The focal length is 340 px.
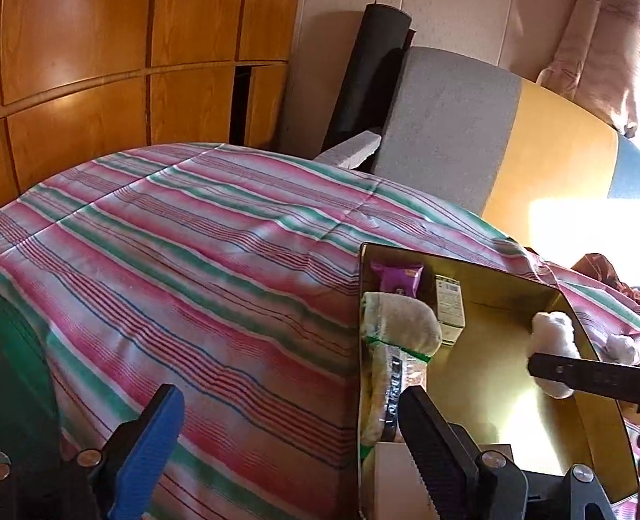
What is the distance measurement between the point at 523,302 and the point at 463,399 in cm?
18.0

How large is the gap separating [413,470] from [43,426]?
27.0cm

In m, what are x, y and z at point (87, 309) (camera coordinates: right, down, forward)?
(-0.221, 0.043, 0.270)

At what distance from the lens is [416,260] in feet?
1.183

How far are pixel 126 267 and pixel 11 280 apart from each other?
15.2cm

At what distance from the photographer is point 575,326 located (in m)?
0.313

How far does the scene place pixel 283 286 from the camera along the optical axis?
13.87 inches

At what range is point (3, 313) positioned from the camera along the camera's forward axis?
0.239 metres

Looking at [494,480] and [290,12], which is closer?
[494,480]

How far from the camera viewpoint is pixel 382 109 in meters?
1.065

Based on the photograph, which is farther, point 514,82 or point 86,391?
point 514,82

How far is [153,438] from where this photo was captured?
0.078m

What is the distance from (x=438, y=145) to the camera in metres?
0.968

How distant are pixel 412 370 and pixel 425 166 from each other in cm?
88.0

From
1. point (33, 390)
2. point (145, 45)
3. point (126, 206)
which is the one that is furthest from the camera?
point (145, 45)

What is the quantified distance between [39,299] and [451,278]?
44.9 cm

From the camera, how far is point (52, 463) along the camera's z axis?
157 mm

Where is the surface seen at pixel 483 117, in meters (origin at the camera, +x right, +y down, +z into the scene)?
(0.500, -0.442, 0.892)

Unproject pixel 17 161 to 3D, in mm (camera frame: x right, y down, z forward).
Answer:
(-563, -211, 438)

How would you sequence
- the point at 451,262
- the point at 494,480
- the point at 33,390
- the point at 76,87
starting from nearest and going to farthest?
the point at 494,480 → the point at 33,390 → the point at 451,262 → the point at 76,87

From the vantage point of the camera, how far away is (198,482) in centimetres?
17.5

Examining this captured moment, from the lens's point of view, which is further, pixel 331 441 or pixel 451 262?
pixel 451 262

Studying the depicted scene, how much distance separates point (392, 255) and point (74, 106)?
68.4 centimetres
